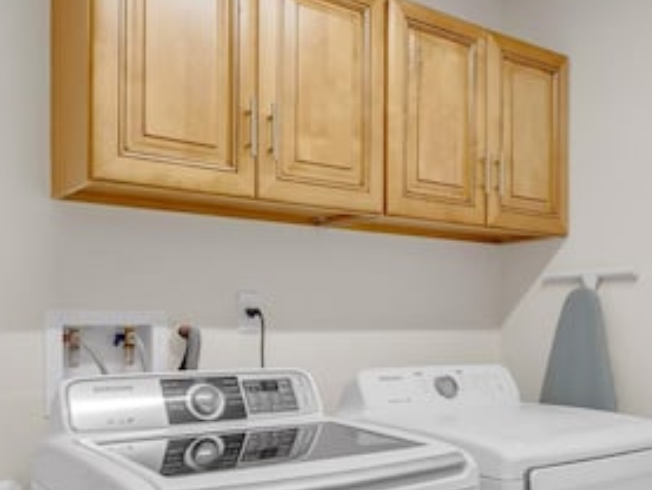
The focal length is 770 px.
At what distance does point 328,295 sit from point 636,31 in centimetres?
131

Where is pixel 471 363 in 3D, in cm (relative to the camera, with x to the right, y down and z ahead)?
(53, 43, 268)

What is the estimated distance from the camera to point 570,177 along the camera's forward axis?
262 centimetres

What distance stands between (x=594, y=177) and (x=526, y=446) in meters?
1.18

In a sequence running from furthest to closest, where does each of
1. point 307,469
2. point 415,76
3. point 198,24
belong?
point 415,76
point 198,24
point 307,469

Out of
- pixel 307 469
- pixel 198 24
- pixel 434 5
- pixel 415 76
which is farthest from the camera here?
pixel 434 5

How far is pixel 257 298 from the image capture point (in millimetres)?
2331

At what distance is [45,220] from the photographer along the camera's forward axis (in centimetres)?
205

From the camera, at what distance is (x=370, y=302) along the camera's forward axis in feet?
8.40

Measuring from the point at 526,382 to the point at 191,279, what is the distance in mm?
1267

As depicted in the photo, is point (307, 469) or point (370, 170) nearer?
point (307, 469)

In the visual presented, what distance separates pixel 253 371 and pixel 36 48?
0.96 m

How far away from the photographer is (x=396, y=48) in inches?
87.3

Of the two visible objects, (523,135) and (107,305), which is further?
(523,135)

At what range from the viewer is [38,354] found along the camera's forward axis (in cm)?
199

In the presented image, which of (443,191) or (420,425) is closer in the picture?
(420,425)

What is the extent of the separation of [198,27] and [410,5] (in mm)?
677

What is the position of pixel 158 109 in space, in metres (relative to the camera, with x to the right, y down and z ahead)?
(-0.37, -0.30, 1.85)

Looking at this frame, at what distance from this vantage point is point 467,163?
7.72 feet

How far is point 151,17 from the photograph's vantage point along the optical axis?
1853 millimetres

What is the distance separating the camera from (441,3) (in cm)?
280

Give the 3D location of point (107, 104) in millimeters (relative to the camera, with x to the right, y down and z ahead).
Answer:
(-463, -295, 1779)

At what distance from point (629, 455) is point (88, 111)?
4.99 ft
